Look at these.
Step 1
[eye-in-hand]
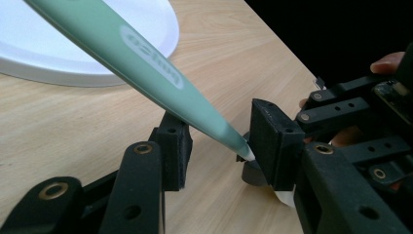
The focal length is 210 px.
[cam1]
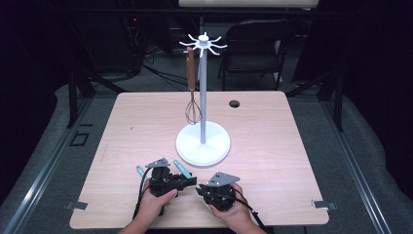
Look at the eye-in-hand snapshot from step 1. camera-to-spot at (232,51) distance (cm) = 30
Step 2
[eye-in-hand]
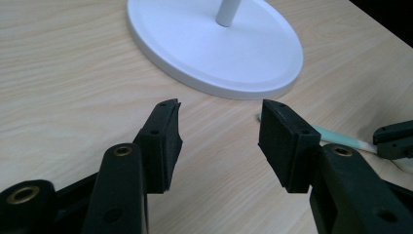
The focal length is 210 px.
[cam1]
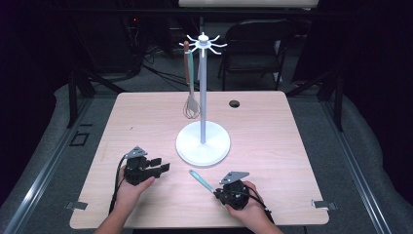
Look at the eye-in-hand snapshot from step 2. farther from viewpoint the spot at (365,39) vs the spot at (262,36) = spot at (365,39)
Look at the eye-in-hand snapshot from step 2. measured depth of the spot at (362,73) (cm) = 30
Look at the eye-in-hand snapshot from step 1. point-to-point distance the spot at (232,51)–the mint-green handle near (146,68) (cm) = 26
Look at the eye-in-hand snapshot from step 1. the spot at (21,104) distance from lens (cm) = 11
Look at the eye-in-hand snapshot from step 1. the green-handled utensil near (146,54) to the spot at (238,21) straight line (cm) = 37
